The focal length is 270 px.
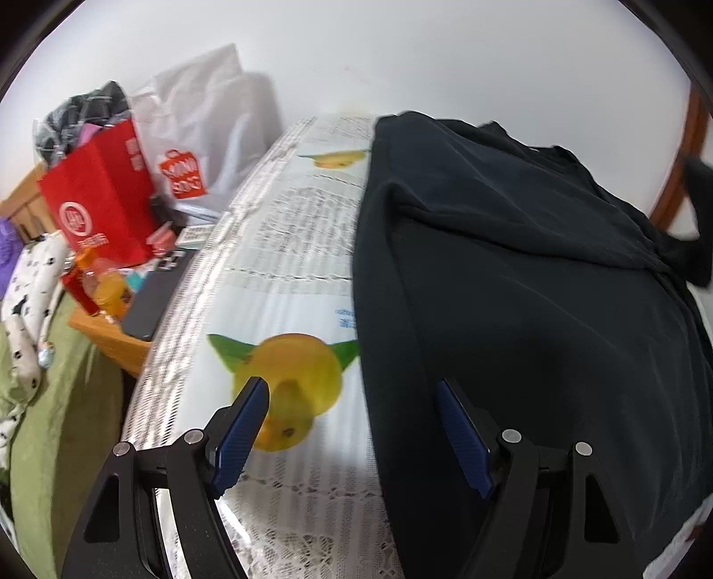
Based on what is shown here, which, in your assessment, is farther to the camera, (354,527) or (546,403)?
(546,403)

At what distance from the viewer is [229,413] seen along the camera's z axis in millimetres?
83

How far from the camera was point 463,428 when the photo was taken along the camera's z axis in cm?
8.1

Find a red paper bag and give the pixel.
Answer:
(98,201)

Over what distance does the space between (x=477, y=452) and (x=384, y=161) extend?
24.2 cm

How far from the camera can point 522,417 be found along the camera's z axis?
109 mm

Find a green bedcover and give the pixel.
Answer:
[58,401]

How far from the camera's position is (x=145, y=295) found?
0.931 feet

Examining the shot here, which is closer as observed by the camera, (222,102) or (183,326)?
(183,326)

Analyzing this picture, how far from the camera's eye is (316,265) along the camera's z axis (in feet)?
0.564

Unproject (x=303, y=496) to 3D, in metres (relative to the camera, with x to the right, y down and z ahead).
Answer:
(-0.021, 0.081, 0.097)

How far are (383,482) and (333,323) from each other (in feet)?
0.277

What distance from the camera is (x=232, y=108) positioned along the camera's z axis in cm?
32.4

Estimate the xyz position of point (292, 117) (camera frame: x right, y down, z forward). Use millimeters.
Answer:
(-113, -361, 411)

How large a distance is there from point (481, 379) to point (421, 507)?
0.222ft

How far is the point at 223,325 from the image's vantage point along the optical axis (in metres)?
0.145

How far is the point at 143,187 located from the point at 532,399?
59.9 cm

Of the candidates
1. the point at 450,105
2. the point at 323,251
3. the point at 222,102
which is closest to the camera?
the point at 323,251

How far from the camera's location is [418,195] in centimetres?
19.2

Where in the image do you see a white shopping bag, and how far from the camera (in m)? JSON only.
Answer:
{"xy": [201, 147], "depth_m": 0.329}
